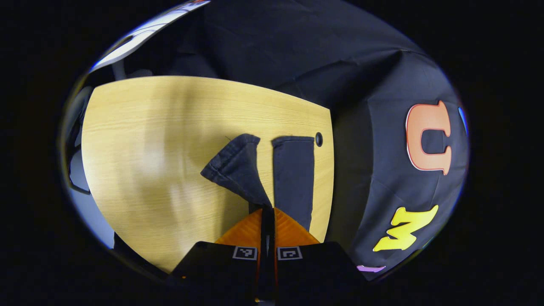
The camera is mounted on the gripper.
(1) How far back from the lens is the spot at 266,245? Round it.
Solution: The camera is 7 centimetres from the spot at 266,245.
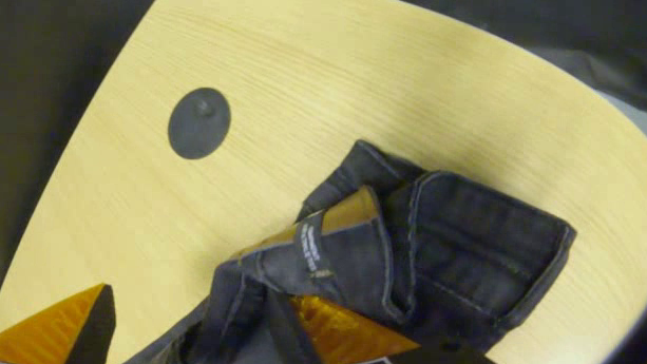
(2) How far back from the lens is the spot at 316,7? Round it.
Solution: The camera is 22 centimetres from the spot at 316,7.
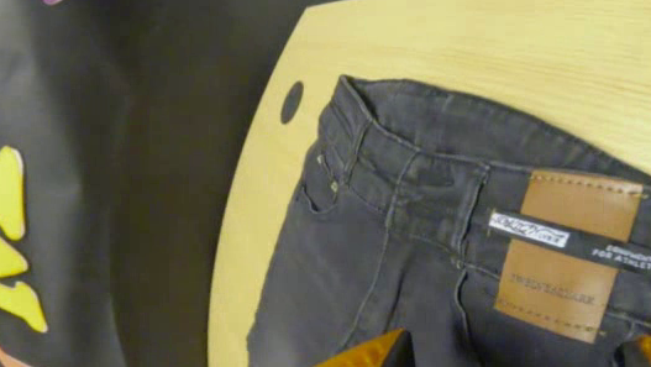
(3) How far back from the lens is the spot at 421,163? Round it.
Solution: The camera is 22 centimetres from the spot at 421,163.
